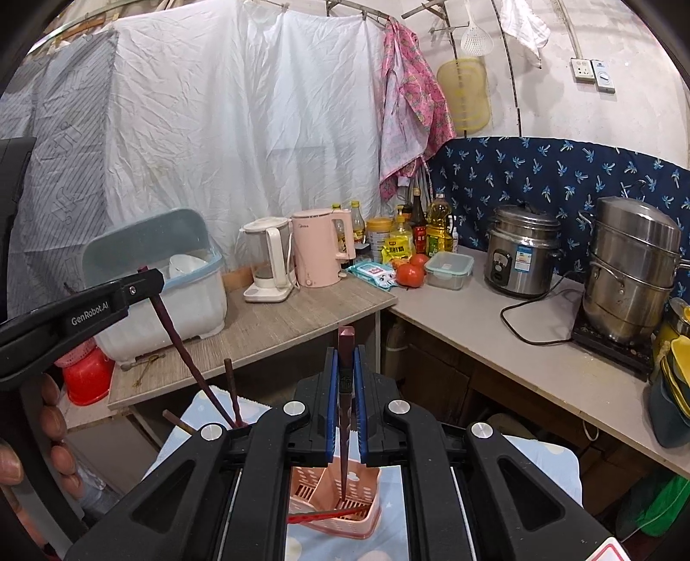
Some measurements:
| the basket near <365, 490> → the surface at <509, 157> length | 112.3 centimetres. |
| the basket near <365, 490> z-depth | 26.0 centimetres. |
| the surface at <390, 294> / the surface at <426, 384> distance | 40.2 centimetres. |
